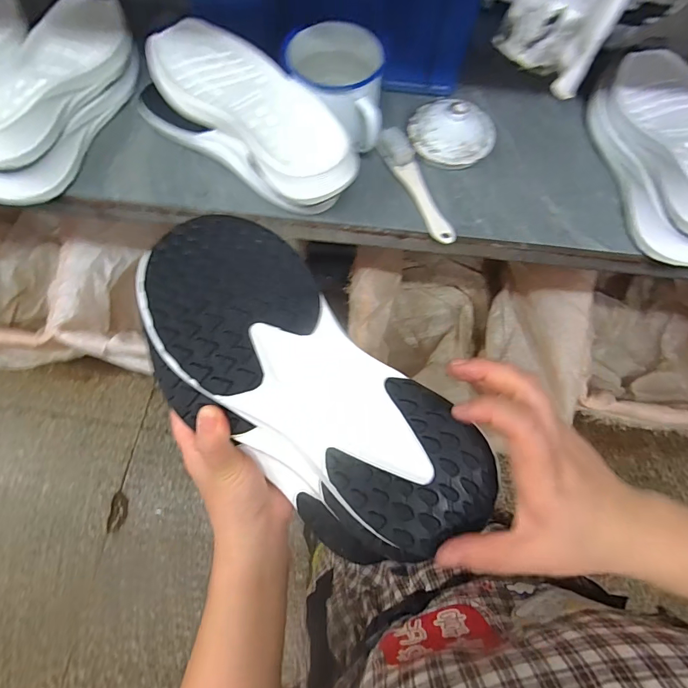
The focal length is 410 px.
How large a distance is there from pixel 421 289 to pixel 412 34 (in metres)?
0.689

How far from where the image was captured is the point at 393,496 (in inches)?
9.41

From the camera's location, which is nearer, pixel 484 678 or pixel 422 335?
pixel 484 678

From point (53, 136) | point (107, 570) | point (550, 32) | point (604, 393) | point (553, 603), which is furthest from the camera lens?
point (107, 570)

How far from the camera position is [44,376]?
4.558 ft

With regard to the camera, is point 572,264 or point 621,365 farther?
point 621,365

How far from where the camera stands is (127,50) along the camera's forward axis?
1.653 feet

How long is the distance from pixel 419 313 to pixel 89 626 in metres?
1.289

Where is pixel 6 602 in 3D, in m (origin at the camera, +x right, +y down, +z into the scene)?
(-0.972, 0.745, 1.178)

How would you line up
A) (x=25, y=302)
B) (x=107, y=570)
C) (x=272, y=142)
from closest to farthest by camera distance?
(x=272, y=142) < (x=25, y=302) < (x=107, y=570)

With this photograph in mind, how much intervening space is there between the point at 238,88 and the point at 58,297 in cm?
67.5

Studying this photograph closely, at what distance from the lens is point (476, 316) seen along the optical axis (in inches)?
44.37

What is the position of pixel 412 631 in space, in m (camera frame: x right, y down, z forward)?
(0.045, 0.186, 0.265)

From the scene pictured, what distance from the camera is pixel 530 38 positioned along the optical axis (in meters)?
0.238

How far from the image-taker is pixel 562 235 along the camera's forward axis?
18.64 inches

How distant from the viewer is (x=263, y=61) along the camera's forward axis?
1.523 feet

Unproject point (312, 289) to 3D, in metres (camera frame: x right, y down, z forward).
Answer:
(-0.021, -0.036, 0.275)

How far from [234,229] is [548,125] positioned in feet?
1.571

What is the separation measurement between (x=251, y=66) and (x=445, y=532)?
0.510 metres

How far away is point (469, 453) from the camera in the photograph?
9.76 inches

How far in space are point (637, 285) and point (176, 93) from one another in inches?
52.77

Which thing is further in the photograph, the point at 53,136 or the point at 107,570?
the point at 107,570

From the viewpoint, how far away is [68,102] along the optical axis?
450 millimetres
